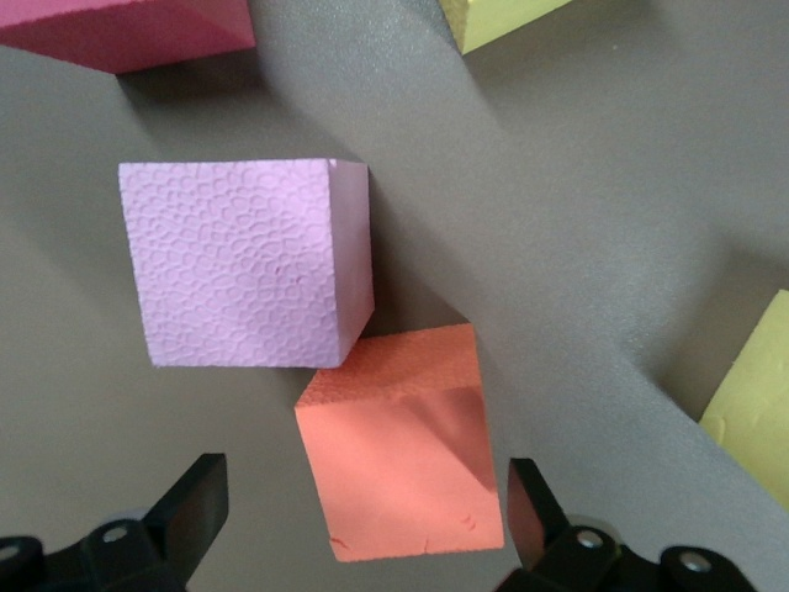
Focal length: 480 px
Prompt: From what you can see, is the orange block @ (392, 426) too wide to fit between fingers opened to 30 millimetres? Return JSON.
Response: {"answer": true}

Prompt: In terms of the image's left and right, which way does the pale lilac block @ (250, 252) go to reach the orange block @ (392, 426)? Return JSON.
Response: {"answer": "right"}

Prompt: Picture-wise, is the orange block @ (392, 426) up or down from the pale lilac block @ (250, 252)? Return JSON.
Response: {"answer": "down"}

